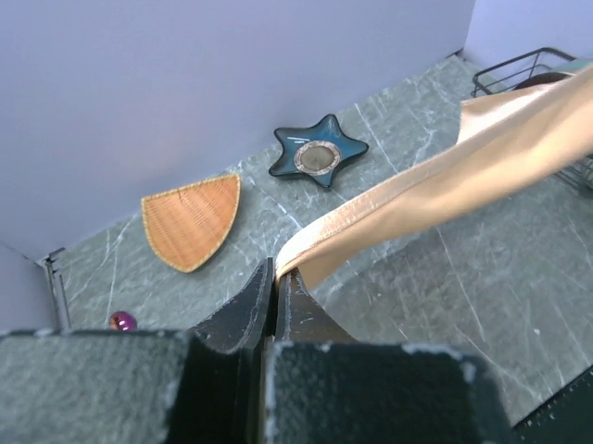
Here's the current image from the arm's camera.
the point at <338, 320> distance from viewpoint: 612 mm
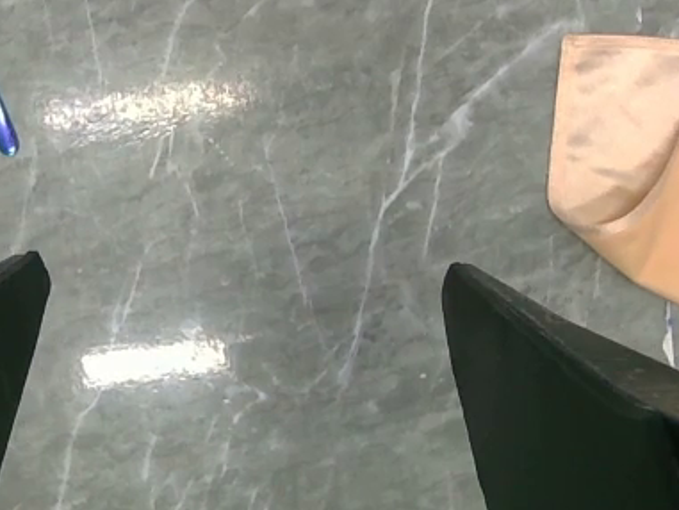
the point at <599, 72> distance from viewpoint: 410 mm
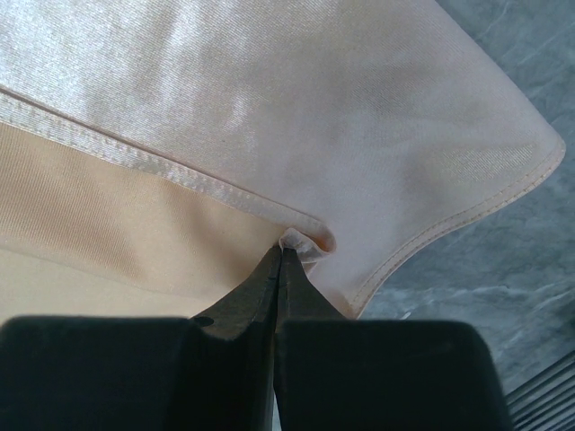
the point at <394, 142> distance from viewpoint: 134 mm
